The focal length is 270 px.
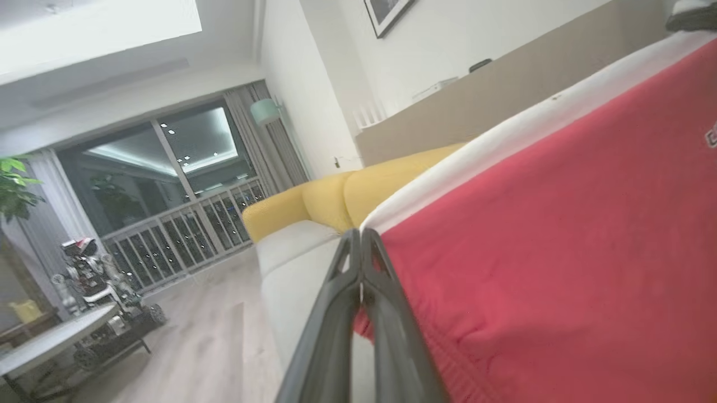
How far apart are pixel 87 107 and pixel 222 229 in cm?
203.1

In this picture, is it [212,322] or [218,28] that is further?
[218,28]

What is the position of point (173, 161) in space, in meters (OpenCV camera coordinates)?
(-2.443, -0.687, 3.553)

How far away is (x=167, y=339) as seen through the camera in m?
2.106

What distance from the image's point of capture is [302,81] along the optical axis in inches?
94.14

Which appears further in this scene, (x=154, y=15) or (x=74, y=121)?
(x=74, y=121)

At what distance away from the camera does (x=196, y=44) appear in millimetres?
2877

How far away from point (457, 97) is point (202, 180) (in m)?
3.689

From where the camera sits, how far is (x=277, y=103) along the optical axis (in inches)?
139.21

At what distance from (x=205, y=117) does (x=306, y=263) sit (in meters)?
3.379

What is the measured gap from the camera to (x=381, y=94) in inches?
75.05

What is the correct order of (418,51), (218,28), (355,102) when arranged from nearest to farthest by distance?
(418,51) < (355,102) < (218,28)

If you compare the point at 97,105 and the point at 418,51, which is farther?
the point at 97,105

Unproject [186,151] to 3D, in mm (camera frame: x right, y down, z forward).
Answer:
(-2325, -831, 3642)

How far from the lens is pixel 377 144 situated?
1723mm

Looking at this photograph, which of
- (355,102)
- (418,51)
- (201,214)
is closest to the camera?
(418,51)

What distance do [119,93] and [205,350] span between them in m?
3.172

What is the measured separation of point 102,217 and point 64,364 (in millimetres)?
1805

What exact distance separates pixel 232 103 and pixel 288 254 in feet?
9.289

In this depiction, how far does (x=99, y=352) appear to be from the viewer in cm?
206.5

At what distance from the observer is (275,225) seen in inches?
110.97

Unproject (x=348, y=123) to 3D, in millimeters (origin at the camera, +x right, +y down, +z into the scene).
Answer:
(-75, -639, 1950)

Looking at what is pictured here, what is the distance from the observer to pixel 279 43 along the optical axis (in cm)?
249.6
